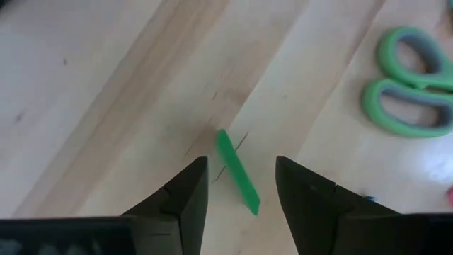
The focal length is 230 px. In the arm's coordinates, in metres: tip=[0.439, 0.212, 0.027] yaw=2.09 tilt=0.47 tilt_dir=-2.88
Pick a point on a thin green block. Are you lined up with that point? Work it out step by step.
Thin green block: pixel (236, 171)
Where the gripper would land: (237, 162)
Gap right in the image ≈ 0.001 m
Gap up in the image ≈ -0.005 m
Image right, in the arm's axes = (cos(yaw), sin(yaw)) = (cos(2.09), sin(2.09)) = (-0.496, 0.868)
Image up, in the arm's axes = (-sin(yaw), cos(yaw)) = (-0.868, -0.496)
Move = gap right × image right + gap up × image up = 0.001 × (-0.496, 0.868) + (-0.005) × (-0.868, -0.496) = (0.004, 0.003) m
Target = tip + move = (0.439, 0.212) + (0.004, 0.003) = (0.443, 0.215) m
Length of the move = √(0.004² + 0.003²) = 0.005 m
Lined up (within 0.02 m)? 0.005 < 0.02, so yes
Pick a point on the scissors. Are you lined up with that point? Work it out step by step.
Scissors: pixel (411, 92)
Where the gripper would land: (237, 162)
Gap right in the image ≈ 0.121 m
Gap up in the image ≈ 0.046 m
Image right, in the arm's axes = (cos(yaw), sin(yaw)) = (cos(2.09), sin(2.09)) = (-0.496, 0.868)
Image up, in the arm's axes = (-sin(yaw), cos(yaw)) = (-0.868, -0.496)
Move = gap right × image right + gap up × image up = 0.121 × (-0.496, 0.868) + 0.046 × (-0.868, -0.496) = (-0.100, 0.082) m
Target = tip + move = (0.439, 0.212) + (-0.100, 0.082) = (0.339, 0.294) m
Length of the move = √((-0.100)² + 0.082²) = 0.129 m
Lined up (within 0.02 m)? 0.129 ≥ 0.02, so no
